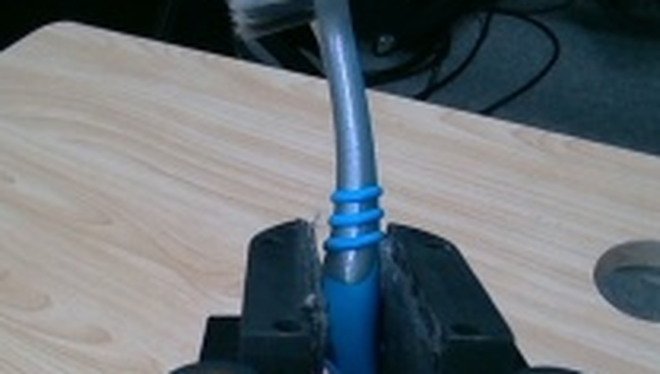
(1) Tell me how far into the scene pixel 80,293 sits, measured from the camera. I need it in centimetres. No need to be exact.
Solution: roughly 36 cm
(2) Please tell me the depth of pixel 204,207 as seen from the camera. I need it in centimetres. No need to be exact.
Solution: roughly 40 cm
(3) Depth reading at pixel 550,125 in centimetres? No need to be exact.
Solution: roughly 147 cm
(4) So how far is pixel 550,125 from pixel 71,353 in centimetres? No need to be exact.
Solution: roughly 130 cm
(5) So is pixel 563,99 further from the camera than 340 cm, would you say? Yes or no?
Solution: no
